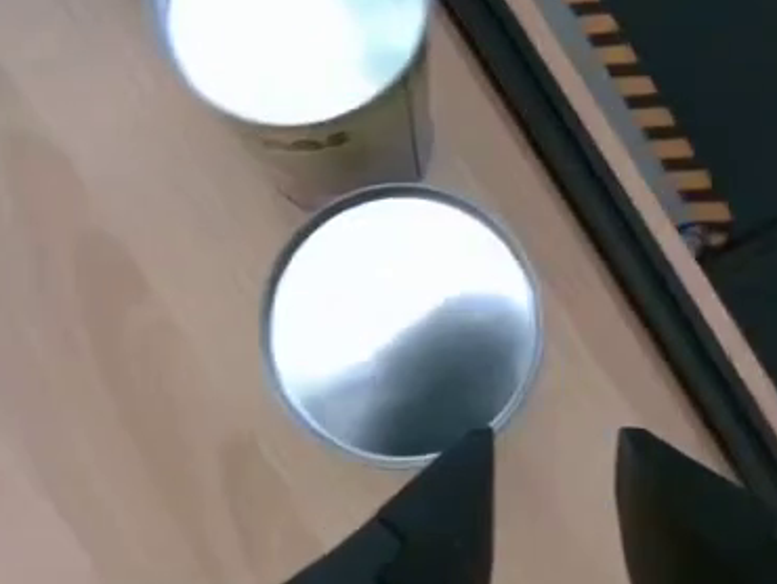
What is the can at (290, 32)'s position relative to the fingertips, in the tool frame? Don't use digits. Left by fifty-nine millimetres; up by sixty-seven millimetres; forward by eighty-two millimetres
